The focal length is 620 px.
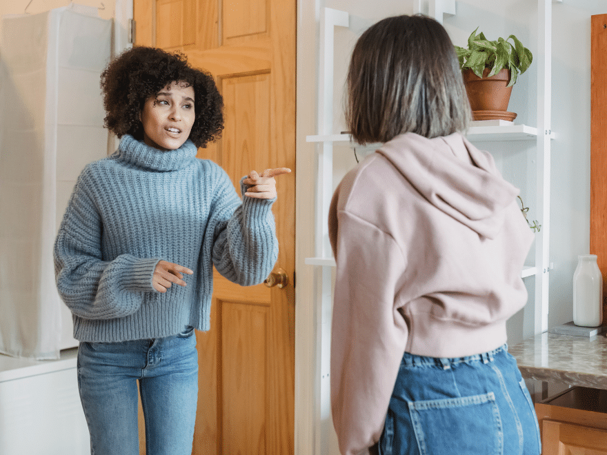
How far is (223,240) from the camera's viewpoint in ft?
4.74

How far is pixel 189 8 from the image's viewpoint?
2.37 meters

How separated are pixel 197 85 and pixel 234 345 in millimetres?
1063

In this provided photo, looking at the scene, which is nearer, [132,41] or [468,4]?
[468,4]

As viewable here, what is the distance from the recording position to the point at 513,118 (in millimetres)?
1708

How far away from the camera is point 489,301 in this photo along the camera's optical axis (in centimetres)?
93

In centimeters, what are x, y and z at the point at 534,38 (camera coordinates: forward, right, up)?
(180, 68, 55)

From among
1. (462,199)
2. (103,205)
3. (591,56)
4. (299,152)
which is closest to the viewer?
(462,199)

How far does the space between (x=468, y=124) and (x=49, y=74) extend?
65.5 inches

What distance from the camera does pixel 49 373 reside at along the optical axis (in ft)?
7.10

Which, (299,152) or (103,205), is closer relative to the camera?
(103,205)

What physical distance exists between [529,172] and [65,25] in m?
1.68

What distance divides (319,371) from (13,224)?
46.7 inches

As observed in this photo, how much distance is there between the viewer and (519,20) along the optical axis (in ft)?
5.99

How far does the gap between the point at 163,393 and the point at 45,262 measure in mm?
985

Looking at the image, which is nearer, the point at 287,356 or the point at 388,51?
the point at 388,51

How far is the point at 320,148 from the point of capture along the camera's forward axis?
194 cm

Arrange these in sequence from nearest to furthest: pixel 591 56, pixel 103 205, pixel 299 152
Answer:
pixel 103 205 < pixel 591 56 < pixel 299 152

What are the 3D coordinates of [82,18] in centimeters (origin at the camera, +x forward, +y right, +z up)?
(232, -82, 77)

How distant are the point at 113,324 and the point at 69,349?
1.10m

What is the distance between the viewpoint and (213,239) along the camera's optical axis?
1480mm

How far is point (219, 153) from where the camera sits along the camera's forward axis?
232 cm

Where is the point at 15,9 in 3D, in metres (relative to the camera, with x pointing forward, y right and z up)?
(2.26, -1.04, 0.79)
